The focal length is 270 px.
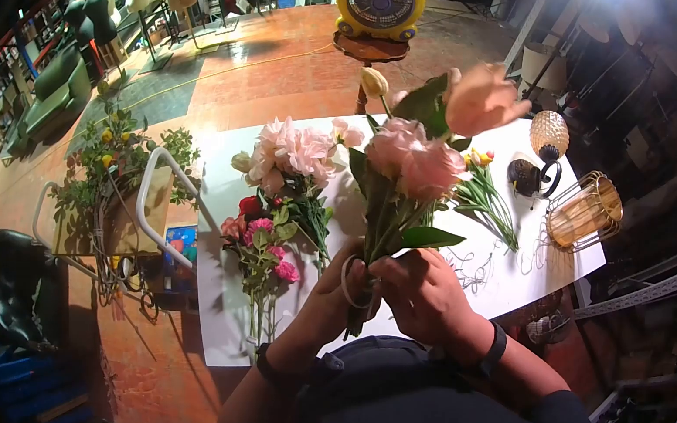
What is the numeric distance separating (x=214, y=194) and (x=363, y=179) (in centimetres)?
58.7

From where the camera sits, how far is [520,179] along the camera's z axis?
0.736 metres

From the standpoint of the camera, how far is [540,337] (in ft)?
3.395

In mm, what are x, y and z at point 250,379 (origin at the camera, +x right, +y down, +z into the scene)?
(-118, 213, 282)

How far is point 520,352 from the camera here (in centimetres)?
24.2

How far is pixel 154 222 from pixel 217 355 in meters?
0.356

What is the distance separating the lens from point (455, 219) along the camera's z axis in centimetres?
71.4

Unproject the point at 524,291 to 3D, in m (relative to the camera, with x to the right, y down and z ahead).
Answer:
(0.542, 0.238, 0.623)

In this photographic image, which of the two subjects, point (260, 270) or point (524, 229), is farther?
point (524, 229)

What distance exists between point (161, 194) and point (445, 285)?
652mm

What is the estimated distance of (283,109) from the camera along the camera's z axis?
1.857 meters

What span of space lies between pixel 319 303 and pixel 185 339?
1.420 metres

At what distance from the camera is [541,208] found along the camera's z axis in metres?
0.729

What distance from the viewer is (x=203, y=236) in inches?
26.27

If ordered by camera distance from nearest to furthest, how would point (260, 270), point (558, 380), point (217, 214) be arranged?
point (558, 380)
point (260, 270)
point (217, 214)

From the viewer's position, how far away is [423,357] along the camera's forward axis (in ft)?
1.044

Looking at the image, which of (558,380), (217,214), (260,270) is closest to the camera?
(558,380)

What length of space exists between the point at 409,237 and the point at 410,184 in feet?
0.199

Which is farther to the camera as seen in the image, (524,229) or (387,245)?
(524,229)

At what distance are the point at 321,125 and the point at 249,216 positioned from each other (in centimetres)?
29.7

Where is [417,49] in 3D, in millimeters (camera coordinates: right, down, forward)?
(762, -1651, 2276)

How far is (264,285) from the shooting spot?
59.8 cm
